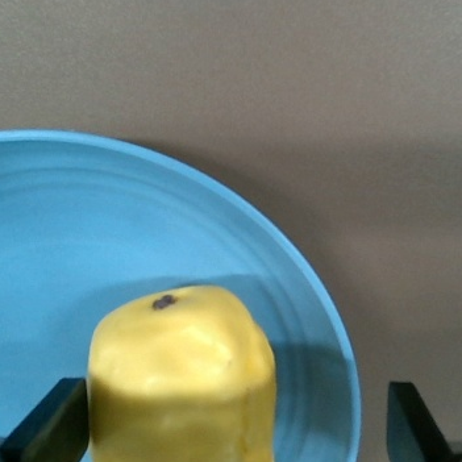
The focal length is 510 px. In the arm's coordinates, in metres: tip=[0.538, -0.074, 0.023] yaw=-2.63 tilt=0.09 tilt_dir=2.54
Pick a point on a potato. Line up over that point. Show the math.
Potato: pixel (184, 415)
Going straight down, the gripper lands at: (242, 392)
Error right in the image ≈ -0.015 m
Error up in the image ≈ 0.007 m (as if seen from straight overhead; perspective puts the point's pixel below the landing spot)
Image right, in the arm's axes = (cos(yaw), sin(yaw)) = (cos(-2.63), sin(-2.63)) = (-0.872, -0.490)
Image up, in the arm's axes = (-sin(yaw), cos(yaw)) = (0.490, -0.872)
Move = error right × image right + error up × image up = -0.015 × (-0.872, -0.490) + 0.007 × (0.490, -0.872) = (0.017, 0.001) m
Target = tip + move = (0.538, -0.074) + (0.017, 0.001) = (0.555, -0.073) m
Distance to move = √(0.017² + 0.001²) = 0.017 m
Lined up before the move (within 0.02 m)? 0.017 < 0.02, so yes
